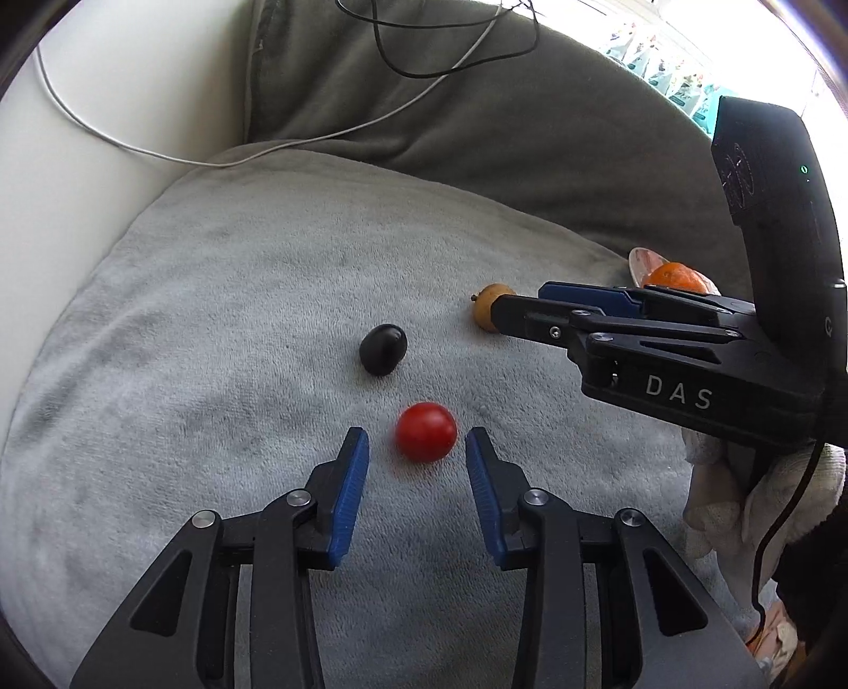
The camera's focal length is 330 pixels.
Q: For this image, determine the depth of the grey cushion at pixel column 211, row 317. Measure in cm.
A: 13.9 cm
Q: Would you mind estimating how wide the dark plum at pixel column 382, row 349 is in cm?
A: 1.9 cm
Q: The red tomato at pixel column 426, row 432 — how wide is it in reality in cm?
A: 2.5 cm
